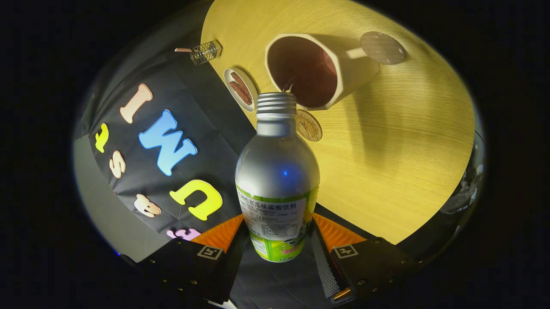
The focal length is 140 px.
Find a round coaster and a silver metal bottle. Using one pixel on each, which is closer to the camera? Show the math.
Round coaster: pixel (308, 127), depth ≈ 34.7 cm
Silver metal bottle: pixel (277, 177), depth ≈ 8.0 cm
Depths: 8.0 < 34.7
Answer: silver metal bottle
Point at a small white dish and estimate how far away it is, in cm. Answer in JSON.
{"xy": [249, 107], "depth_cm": 48.2}
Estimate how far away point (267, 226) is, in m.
0.095
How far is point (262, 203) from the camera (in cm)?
8.5
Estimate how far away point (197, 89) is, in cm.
58.8
